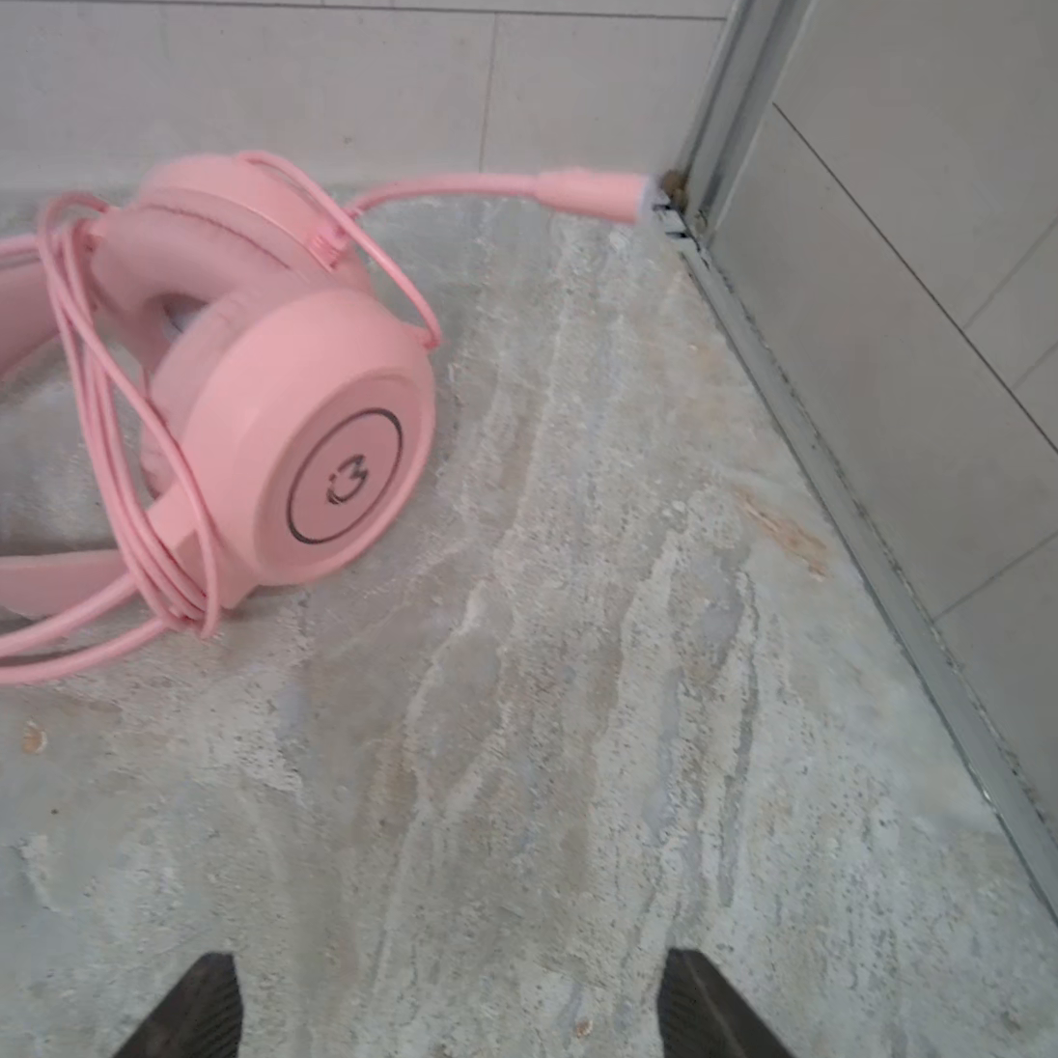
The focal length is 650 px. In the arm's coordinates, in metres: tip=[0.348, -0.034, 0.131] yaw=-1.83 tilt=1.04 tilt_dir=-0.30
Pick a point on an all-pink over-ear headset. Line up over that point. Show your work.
All-pink over-ear headset: at (316, 447)
Spot straight below the gripper: (410, 1032)
Error right in the image ≈ -0.035 m
Error up in the image ≈ 0.142 m
Image right, in the arm's axes = (cos(yaw), sin(yaw)) = (cos(-1.83), sin(-1.83)) = (-0.256, -0.967)
Image up, in the arm's axes = (-sin(yaw), cos(yaw)) = (0.967, -0.256)
Move = error right * image right + error up * image up = -0.035 * (-0.256, -0.967) + 0.142 * (0.967, -0.256) = (0.146, -0.003) m
Target = tip + move = (0.348, -0.034) + (0.146, -0.003) = (0.494, -0.037) m
Distance to move = sqrt(0.146^2 + (-0.003)^2) = 0.146 m
Lined up already (within 0.02 m)? 0.146 >= 0.02, so no
